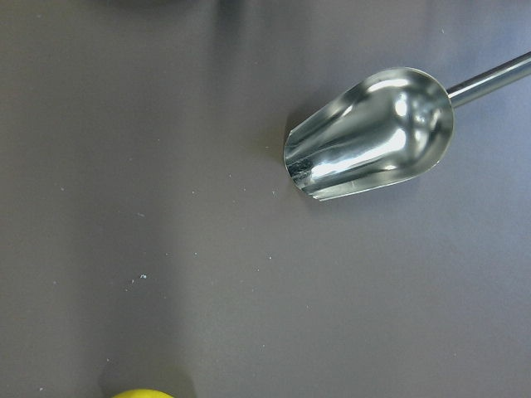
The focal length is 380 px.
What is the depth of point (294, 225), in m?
0.369
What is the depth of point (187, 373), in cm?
36.8
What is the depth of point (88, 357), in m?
0.357
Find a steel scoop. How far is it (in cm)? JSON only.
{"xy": [369, 133], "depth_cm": 34.0}
